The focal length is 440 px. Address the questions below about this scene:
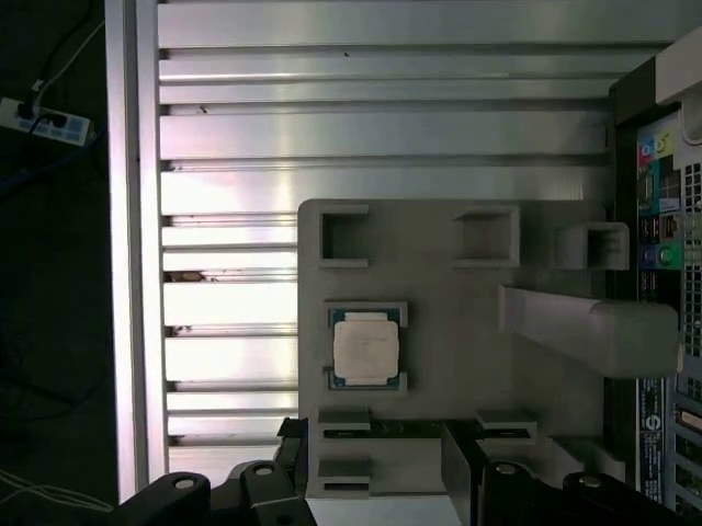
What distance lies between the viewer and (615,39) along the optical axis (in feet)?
0.993

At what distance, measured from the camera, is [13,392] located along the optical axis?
3.612 feet

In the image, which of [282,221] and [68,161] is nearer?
[282,221]

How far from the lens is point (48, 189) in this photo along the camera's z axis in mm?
1076

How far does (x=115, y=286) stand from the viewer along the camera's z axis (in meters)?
0.305

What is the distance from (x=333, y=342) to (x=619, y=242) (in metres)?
0.191

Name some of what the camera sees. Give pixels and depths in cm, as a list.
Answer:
- cpu (364, 346): 28.8 cm
- fixture tray (439, 363): 30.3 cm

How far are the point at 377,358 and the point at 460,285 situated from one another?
77mm

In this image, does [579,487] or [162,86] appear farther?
[162,86]

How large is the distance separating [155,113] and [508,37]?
0.255 meters

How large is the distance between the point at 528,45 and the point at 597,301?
0.696 ft

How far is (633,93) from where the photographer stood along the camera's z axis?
27.0cm

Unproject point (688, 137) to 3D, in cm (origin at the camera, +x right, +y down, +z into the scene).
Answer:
(19.3, -7.5, 24.5)

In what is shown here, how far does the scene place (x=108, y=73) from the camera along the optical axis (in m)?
0.303

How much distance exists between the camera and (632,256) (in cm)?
29.1

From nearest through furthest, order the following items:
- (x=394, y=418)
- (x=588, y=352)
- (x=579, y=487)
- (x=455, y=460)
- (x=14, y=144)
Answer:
(x=579, y=487) < (x=455, y=460) < (x=588, y=352) < (x=394, y=418) < (x=14, y=144)

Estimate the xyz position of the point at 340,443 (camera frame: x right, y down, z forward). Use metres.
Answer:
(-0.007, 0.123, 0.303)

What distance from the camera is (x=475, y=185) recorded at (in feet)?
1.003
